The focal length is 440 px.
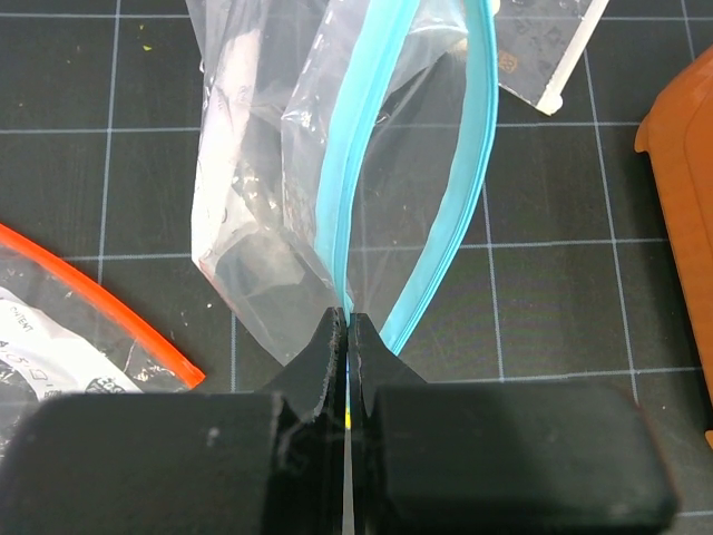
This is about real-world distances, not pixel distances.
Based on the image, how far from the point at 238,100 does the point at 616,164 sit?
1.065 ft

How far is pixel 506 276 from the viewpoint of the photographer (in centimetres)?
35.7

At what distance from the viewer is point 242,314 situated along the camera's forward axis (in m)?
0.313

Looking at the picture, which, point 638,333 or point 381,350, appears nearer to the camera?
point 381,350

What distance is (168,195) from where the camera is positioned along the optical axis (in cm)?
35.2

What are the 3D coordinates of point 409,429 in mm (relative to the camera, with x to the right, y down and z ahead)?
(4, 12, 33)

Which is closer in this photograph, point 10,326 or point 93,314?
point 10,326

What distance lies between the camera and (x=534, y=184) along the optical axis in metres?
0.373

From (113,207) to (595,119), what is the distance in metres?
0.419

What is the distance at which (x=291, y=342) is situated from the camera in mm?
305

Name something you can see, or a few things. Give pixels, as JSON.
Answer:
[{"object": "zip-top bag", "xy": [280, 190]}]

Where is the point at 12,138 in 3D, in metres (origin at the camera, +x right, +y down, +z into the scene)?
(-0.281, -0.107, 0.352)

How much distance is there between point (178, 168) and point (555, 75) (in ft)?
1.106

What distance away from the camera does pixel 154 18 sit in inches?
14.94

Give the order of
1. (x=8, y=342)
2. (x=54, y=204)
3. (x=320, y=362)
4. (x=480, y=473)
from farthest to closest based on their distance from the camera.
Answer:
(x=54, y=204) → (x=8, y=342) → (x=320, y=362) → (x=480, y=473)

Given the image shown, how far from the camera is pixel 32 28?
37.1cm

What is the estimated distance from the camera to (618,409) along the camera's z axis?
33mm

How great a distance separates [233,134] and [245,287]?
0.324 ft
